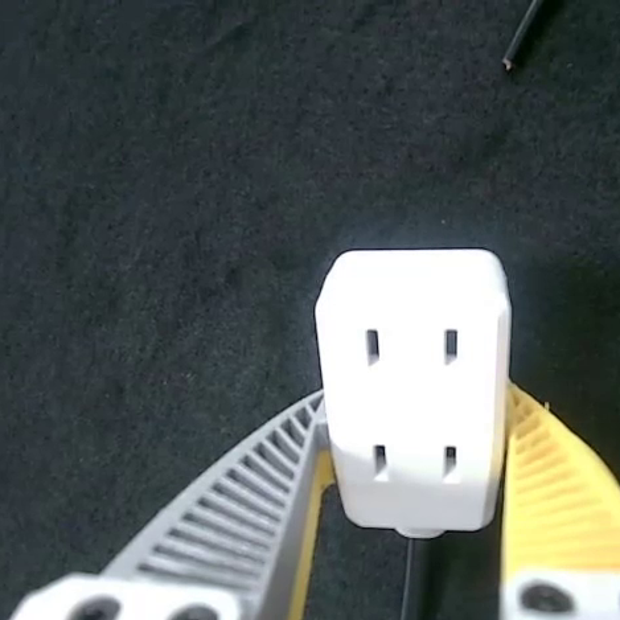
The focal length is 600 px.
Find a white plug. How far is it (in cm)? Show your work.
Pixel: (413, 323)
Edges: (325, 393), (505, 393)
Apparent span = 505 − 325 = 180 px
Physical span ≈ 2.9 cm
Distance = focal length × physical span ÷ apparent span = 600 × 2.9 ÷ 180 = 9.7 cm
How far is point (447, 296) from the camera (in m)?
0.091
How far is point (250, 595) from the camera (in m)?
0.076
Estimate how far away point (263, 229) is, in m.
0.140
